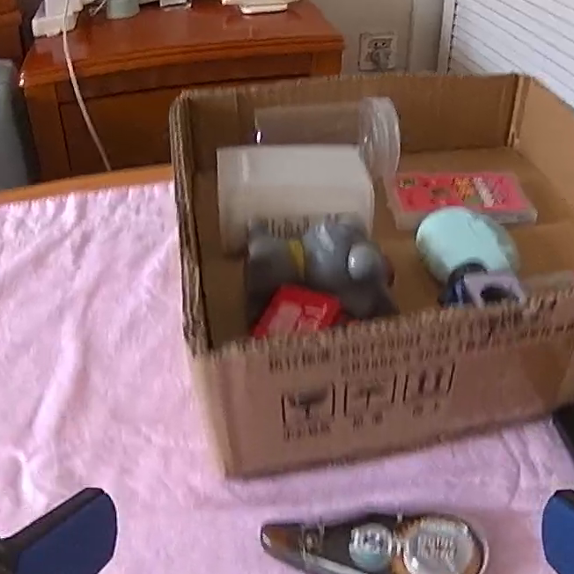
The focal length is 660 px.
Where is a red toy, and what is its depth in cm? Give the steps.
Pixel: (294, 312)
Opposite edges: (263, 313), (340, 304)
Apparent size = √((340 − 263)² + (313 − 304)²) = 78 px
Real size ≈ 3.4 cm
Depth = focal length × real size ÷ apparent size = 660 × 3.4 ÷ 78 = 28.8 cm
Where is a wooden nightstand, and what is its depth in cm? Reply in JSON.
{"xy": [180, 57], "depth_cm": 84.4}
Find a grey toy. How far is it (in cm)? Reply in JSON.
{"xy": [329, 264], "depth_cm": 29.3}
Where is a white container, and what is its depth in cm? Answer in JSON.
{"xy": [294, 180], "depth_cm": 33.9}
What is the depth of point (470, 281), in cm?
27.2
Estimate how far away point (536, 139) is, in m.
0.440
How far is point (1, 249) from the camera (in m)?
0.389
